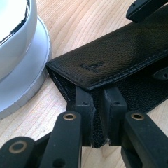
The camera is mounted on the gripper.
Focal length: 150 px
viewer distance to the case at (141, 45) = 11.9 cm
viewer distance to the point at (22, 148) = 5.6 cm
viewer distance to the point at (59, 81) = 14.7 cm
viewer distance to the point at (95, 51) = 13.4 cm
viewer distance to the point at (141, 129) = 6.3 cm
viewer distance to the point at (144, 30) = 14.6 cm
